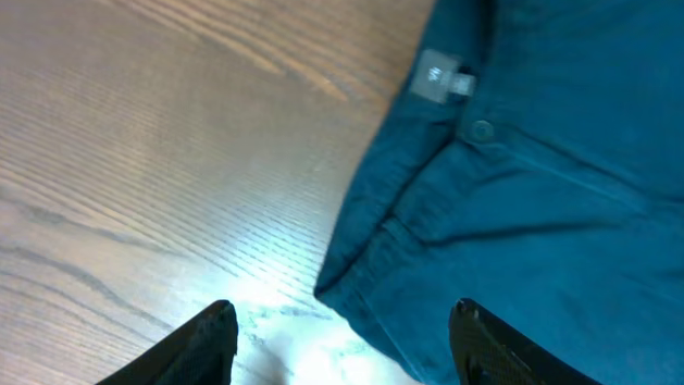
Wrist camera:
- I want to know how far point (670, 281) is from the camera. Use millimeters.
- Relative to the camera, point (670, 281) sits at a depth of 302 millimeters.
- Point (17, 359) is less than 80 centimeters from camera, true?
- Yes
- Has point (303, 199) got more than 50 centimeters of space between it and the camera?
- No
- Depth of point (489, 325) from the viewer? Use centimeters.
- The z-distance from the camera to point (489, 325) is 7.3 centimeters.
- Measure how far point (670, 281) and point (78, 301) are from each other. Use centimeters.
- The distance separating point (670, 281) and point (78, 301) is roughly 52.9 centimeters.
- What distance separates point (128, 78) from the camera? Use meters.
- The z-distance from the camera to point (128, 78) is 0.307 meters.
